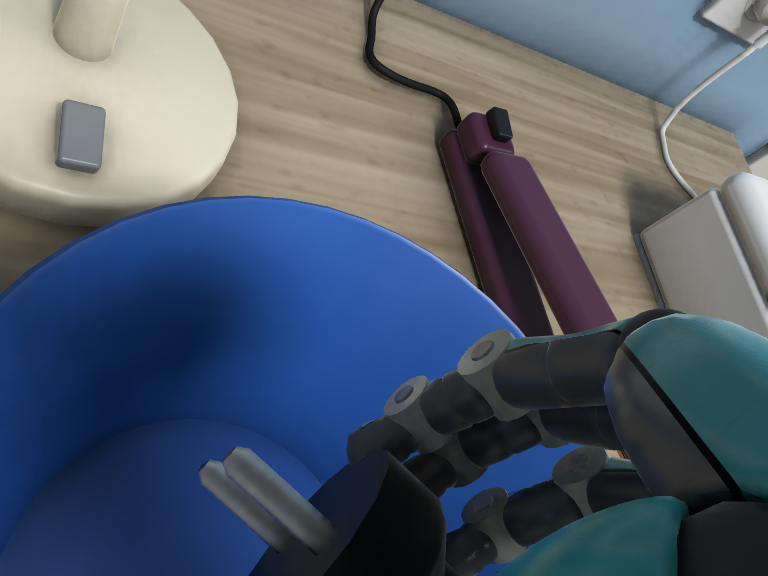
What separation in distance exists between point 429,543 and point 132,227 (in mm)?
117

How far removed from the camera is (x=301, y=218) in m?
0.215

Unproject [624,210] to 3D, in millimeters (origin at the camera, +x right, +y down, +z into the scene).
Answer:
(183, -59, 543)

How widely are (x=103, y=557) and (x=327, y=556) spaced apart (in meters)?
0.176

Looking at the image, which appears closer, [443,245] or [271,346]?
[271,346]

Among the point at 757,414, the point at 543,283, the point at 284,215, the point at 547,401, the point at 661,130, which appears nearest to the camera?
the point at 757,414

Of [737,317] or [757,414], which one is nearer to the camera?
[757,414]

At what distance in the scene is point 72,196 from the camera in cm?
27.7

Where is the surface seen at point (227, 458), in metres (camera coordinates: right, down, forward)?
(-0.021, 0.023, 0.098)

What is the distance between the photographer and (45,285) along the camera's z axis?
0.538ft

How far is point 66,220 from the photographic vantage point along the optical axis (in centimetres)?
28.6

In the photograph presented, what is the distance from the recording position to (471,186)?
0.423 meters

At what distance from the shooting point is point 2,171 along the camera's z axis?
0.871 ft

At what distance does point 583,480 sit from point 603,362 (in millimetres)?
32

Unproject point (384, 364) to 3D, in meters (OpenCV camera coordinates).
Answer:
(0.000, 0.028, 0.261)

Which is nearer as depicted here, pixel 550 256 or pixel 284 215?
pixel 284 215

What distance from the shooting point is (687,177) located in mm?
631

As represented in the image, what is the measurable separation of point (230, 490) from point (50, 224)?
0.211 meters

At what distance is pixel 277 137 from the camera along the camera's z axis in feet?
1.236

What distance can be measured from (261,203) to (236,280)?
0.033m

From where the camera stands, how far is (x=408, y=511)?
101 mm

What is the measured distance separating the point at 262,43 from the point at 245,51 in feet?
0.050

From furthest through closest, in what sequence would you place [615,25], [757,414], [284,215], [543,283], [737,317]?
[615,25]
[737,317]
[543,283]
[284,215]
[757,414]
